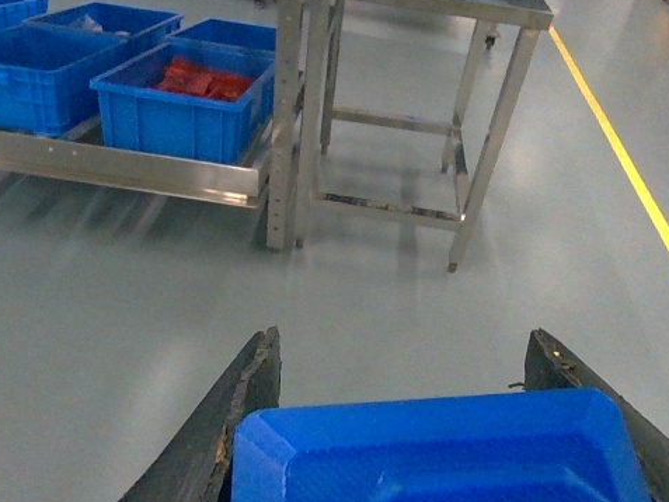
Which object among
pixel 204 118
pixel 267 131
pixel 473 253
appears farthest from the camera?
pixel 473 253

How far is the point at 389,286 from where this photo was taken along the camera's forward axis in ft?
5.308

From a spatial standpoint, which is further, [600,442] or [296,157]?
[296,157]

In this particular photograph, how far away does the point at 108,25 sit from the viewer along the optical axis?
195.7 centimetres

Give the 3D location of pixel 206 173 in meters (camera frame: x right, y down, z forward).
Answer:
(-0.297, -0.183, 1.336)

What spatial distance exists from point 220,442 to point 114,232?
1721 mm

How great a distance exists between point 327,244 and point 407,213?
272 millimetres

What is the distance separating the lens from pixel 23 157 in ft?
4.404

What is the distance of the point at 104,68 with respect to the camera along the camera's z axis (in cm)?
147.1

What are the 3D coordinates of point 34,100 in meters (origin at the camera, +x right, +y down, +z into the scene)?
(-0.686, -0.347, 1.311)

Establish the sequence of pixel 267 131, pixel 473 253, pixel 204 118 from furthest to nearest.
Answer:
pixel 473 253 → pixel 267 131 → pixel 204 118

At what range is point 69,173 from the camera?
1.357 meters

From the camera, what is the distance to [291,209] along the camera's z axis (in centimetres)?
165.4

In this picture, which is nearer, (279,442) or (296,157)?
(279,442)

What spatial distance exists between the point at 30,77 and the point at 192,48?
0.502 m

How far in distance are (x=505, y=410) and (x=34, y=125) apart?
1499 mm

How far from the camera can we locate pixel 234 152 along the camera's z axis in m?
1.337

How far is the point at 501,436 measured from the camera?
0.065 metres

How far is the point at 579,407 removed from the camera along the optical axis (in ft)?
0.236

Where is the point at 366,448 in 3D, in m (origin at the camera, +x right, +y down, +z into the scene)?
(0.004, 0.022, 0.063)

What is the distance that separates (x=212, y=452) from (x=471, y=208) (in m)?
1.552

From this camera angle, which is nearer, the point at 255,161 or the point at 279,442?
the point at 279,442

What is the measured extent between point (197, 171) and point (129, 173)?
160mm
